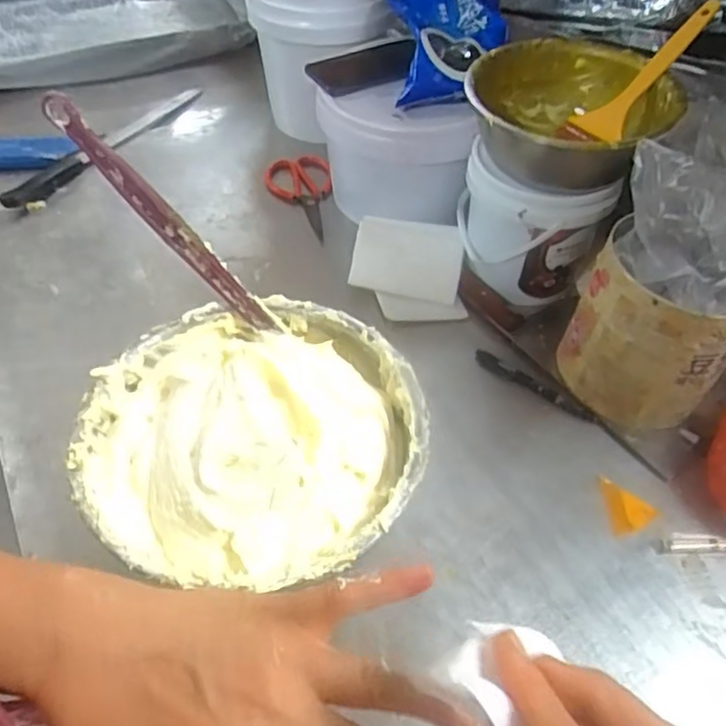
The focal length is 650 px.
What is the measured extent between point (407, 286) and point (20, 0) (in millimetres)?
1206

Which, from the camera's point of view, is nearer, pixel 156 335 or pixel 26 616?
pixel 26 616

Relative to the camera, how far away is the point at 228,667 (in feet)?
0.838

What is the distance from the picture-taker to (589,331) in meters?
0.617

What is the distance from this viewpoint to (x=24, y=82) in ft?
3.642

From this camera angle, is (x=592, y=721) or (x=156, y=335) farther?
(x=156, y=335)

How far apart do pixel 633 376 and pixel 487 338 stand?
0.174 meters

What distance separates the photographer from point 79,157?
3.077 ft

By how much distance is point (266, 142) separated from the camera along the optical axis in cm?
100.1

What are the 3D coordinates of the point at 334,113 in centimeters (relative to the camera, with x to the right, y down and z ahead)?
(-3.3, -29.5, 76.5)

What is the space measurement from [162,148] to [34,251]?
28.2 centimetres

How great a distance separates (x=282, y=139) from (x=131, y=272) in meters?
0.352

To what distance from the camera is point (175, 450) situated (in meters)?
0.494

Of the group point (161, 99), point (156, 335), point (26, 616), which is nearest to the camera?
point (26, 616)

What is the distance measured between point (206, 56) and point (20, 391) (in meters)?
0.816

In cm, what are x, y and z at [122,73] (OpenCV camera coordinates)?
(-43.3, -52.0, 116.0)

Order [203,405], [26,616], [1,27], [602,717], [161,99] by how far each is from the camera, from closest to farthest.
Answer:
[602,717] < [26,616] < [203,405] < [161,99] < [1,27]

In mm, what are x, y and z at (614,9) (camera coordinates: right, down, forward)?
(289, -407, 742)

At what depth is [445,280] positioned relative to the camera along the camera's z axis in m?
0.762

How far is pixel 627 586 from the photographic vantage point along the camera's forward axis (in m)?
0.551

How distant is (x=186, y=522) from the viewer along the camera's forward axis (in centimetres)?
46.3

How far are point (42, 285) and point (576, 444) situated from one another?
2.111 feet

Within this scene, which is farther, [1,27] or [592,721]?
[1,27]
